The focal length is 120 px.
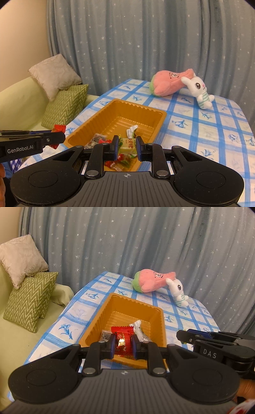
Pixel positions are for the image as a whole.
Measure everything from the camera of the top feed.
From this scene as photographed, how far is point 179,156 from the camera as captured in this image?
0.236 feet

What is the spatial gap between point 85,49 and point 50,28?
0.616 m

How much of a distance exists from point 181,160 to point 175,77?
54.8cm

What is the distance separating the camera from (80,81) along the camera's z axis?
1169 mm

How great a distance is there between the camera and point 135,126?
1.283ft

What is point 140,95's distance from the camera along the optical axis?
2.080ft

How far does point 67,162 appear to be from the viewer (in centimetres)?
6.2

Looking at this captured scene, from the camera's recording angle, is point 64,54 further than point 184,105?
Yes

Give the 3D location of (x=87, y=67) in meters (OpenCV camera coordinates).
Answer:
(-0.393, -0.420, 1.085)

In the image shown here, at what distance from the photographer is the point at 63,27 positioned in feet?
2.947

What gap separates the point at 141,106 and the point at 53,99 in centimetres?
85.6

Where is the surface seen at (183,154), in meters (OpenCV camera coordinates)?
(0.042, 0.034, 0.079)

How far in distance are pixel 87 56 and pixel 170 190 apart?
1188 mm

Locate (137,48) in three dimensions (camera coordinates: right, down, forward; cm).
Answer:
(7.2, -43.2, 75.6)

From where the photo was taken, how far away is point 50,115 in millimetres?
871

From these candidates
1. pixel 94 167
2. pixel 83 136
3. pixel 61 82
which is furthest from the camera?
pixel 61 82

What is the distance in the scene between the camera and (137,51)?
76.7 cm

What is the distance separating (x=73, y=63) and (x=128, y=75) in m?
0.665

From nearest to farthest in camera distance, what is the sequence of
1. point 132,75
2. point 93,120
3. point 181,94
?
point 93,120
point 181,94
point 132,75

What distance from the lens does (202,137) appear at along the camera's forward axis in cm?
35.6

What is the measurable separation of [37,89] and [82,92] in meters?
0.483

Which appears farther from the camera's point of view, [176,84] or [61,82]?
[61,82]

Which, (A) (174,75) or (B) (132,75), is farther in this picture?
(B) (132,75)
